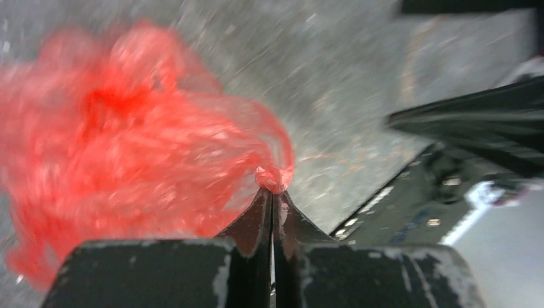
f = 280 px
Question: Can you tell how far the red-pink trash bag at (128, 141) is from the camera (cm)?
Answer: 22.7 centimetres.

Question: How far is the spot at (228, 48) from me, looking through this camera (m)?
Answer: 0.245 metres.

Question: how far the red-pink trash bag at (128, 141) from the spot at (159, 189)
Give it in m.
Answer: 0.047 metres.

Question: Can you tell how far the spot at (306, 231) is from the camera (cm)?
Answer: 8.3 centimetres.

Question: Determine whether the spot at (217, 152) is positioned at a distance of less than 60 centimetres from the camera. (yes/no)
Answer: Yes.

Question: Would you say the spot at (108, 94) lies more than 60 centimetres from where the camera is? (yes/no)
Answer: No.

